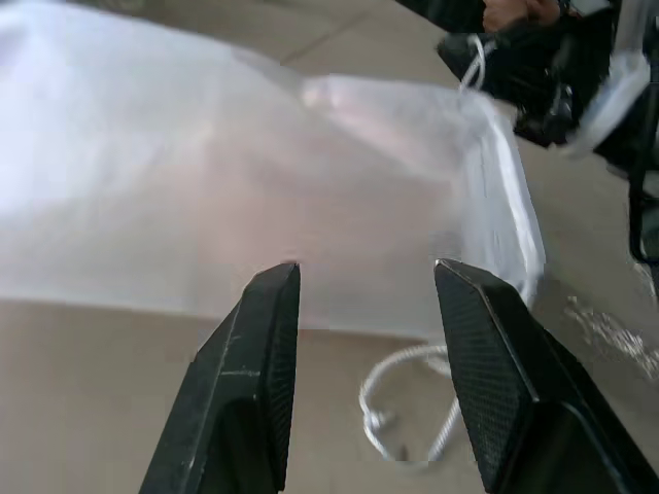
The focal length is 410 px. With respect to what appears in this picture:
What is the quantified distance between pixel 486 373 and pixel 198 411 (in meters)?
0.05

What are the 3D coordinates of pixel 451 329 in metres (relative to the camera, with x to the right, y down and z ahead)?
(0.026, 0.017, 0.088)

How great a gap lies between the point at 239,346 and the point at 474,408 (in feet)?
0.14

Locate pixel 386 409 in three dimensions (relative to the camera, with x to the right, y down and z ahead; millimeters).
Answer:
(22, 63, 160)

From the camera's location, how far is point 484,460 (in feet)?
0.23

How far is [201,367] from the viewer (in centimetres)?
6.4

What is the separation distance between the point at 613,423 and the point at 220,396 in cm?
5.5

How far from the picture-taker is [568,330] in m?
0.25

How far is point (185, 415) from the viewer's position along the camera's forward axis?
0.06m

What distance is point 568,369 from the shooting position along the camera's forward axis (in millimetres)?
61

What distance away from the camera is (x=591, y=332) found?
26.0 centimetres

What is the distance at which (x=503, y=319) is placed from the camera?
0.223 ft

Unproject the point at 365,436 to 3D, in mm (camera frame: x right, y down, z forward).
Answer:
(12, 70, 152)

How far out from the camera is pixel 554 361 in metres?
0.06

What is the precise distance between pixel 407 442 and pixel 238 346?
120mm

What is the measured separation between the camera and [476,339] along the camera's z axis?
0.07m
